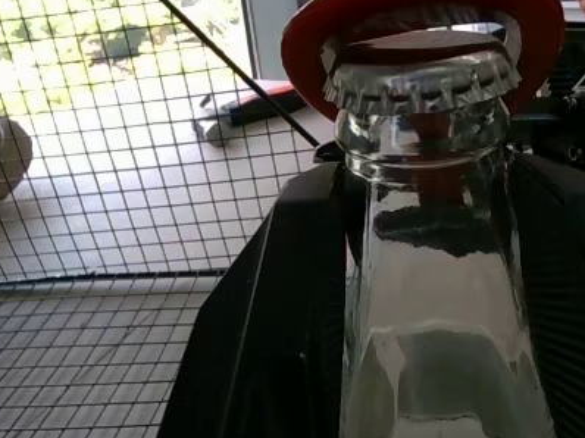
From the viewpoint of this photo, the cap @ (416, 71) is 8 cm away.
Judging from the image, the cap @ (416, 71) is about 3 cm long.
